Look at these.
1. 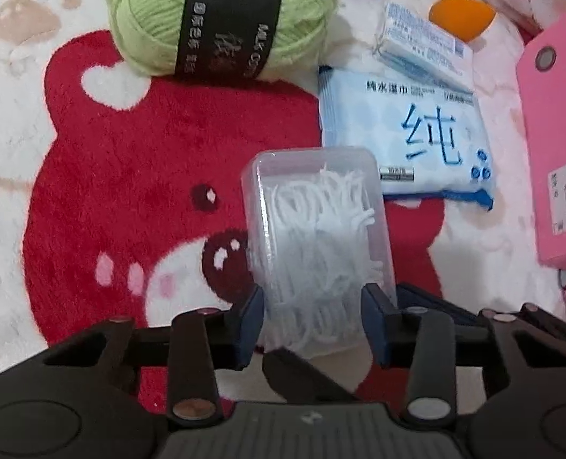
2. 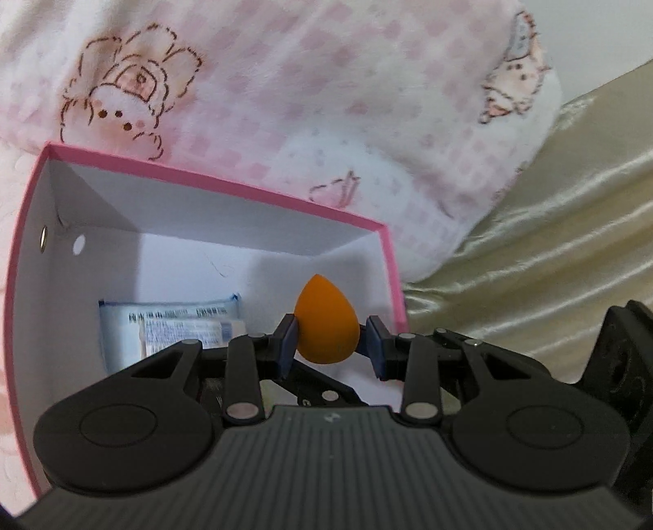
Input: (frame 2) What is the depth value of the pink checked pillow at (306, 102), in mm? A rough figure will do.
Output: The camera is 222 mm from the pink checked pillow at (306, 102).
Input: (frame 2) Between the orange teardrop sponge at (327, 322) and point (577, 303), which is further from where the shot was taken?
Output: It would be point (577, 303).
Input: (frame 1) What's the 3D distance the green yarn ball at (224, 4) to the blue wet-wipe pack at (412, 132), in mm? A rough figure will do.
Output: Somewhere around 130 mm.
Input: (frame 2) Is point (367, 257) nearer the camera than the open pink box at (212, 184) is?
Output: no
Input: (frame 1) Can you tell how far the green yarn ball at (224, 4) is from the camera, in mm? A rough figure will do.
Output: The depth is 154 mm.
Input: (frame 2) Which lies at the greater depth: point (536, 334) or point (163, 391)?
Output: Point (536, 334), it's more distant.
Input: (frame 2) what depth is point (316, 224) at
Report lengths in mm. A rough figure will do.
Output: Roughly 269 mm from the viewpoint.
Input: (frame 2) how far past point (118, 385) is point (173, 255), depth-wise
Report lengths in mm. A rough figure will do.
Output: 192 mm, approximately.
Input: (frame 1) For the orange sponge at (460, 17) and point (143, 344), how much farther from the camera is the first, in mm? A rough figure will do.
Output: It's 157 mm farther away.
